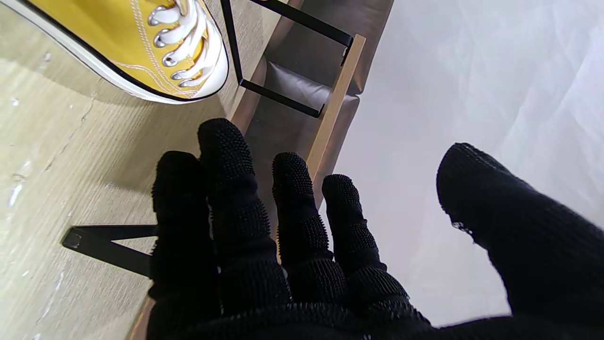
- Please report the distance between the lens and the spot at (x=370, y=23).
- 21.7 inches
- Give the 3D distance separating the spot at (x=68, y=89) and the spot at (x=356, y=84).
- 18.3 inches
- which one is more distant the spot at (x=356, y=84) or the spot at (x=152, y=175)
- the spot at (x=356, y=84)
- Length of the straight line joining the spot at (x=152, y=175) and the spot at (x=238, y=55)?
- 8.5 inches
